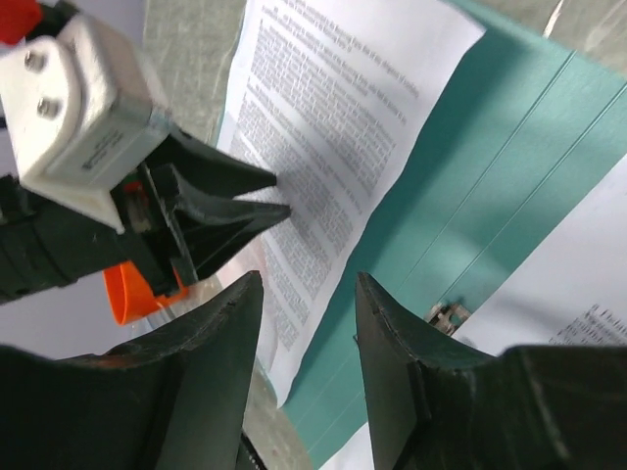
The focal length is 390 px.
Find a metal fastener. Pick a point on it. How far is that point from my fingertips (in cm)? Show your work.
Where the fingertips would meet: pixel (307, 280), depth ≈ 14.9 cm
Metal fastener: pixel (446, 315), depth ≈ 18.2 cm
Ahead = object depth - fingertip depth = 18.2 - 14.9 = 3.3 cm
Right of the fingertips ≈ 6.4 cm
Down from the fingertips ≈ 2.1 cm
Total distance = sqrt(ahead^2 + right^2 + down^2) = sqrt(3.3^2 + 6.4^2 + 2.1^2) = 7.5 cm
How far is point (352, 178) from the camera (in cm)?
22.3
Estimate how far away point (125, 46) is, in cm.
12.3
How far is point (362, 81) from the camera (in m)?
0.208
